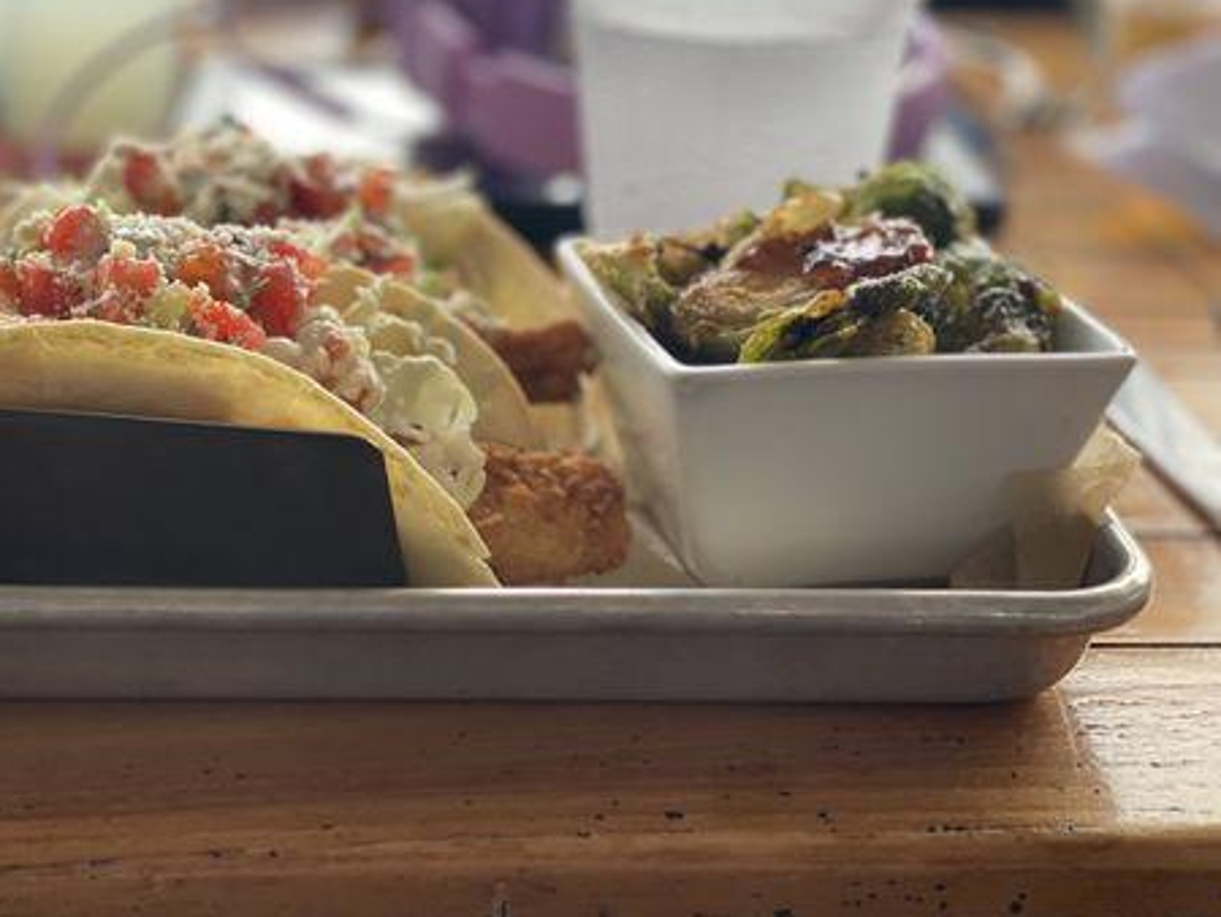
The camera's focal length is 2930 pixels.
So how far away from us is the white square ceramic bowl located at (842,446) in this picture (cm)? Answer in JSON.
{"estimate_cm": 64.3}
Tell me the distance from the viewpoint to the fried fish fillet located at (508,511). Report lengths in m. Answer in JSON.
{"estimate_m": 0.647}
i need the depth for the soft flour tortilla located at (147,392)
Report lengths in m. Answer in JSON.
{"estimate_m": 0.610}
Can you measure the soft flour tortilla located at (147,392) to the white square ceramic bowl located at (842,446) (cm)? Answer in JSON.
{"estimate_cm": 15.3}
